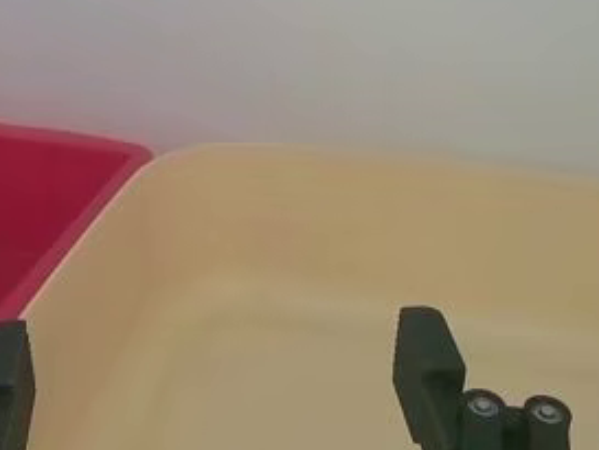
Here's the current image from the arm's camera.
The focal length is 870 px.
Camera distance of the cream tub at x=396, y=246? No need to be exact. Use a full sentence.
The distance from the camera to the cream tub at x=396, y=246 comes out to 408 mm.
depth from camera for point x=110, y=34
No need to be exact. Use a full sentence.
The camera sees point x=110, y=34 at a depth of 429 mm.
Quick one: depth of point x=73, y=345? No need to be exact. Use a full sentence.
Measured from the camera, point x=73, y=345 is 310 mm away.
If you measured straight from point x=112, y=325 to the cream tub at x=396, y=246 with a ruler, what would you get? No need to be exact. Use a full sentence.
The estimated distance from the cream tub at x=396, y=246 to point x=112, y=325 is 137 mm.
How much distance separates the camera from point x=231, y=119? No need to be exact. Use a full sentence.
Along the camera's viewing axis, point x=231, y=119 is 439 mm out.
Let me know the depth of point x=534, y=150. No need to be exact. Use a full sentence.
The camera is separated from point x=534, y=150 by 414 mm.
